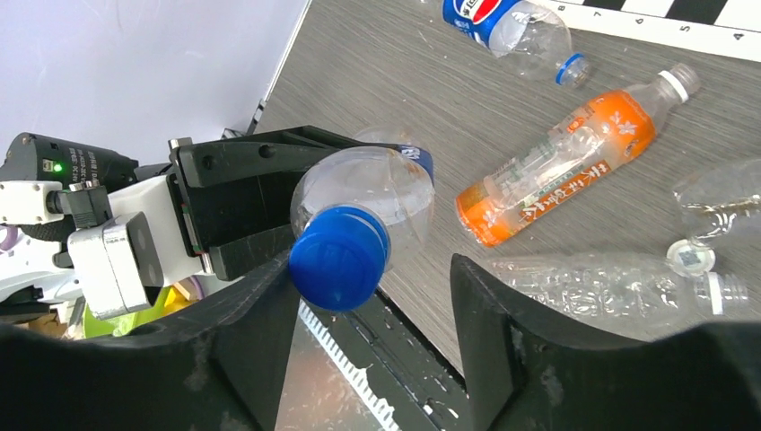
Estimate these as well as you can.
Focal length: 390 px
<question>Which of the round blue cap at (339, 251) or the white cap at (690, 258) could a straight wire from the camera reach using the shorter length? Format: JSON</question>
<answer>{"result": "the round blue cap"}</answer>
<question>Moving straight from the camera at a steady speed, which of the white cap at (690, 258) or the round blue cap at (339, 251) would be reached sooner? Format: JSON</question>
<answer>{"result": "the round blue cap"}</answer>
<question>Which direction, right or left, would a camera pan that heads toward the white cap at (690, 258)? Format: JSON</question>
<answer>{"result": "right"}</answer>
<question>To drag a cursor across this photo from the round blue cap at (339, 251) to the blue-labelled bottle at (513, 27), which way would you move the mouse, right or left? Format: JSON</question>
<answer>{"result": "right"}</answer>
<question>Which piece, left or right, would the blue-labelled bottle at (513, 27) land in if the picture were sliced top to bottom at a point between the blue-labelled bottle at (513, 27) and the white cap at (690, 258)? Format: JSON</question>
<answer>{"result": "left"}</answer>
